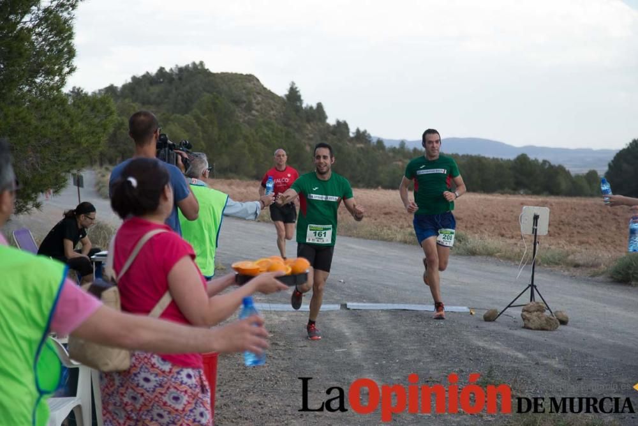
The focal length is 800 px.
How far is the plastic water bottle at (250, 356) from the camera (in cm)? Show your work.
Edge pixels: (246, 296), (255, 366)
Actual size ~ 29.2 cm
Apparent size = sqrt((255 - 246)**2 + (366 - 296)**2) = 71 px
Distance from the camera = focal length * actual size / apparent size = 800 * 29.2 / 71 = 329.0 cm
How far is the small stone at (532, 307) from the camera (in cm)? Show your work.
Edge pixels: (521, 309), (546, 309)
Actual size ~ 32.2 cm
Apparent size = 546 - 521 = 25 px
Distance from the camera = focal length * actual size / apparent size = 800 * 32.2 / 25 = 1030.4 cm
